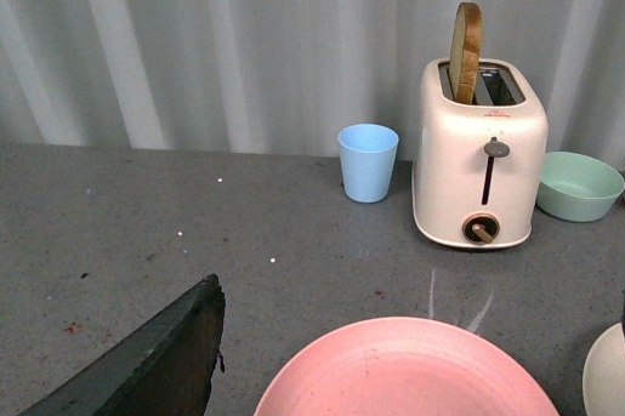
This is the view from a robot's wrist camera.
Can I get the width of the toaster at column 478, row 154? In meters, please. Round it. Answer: Somewhere near 0.13 m.
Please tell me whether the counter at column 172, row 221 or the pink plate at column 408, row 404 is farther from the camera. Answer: My answer is the counter.
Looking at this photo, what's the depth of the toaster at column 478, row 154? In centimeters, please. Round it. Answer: Its depth is about 48 cm.
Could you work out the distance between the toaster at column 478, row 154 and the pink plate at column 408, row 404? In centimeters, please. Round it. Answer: Somewhere around 24 cm.
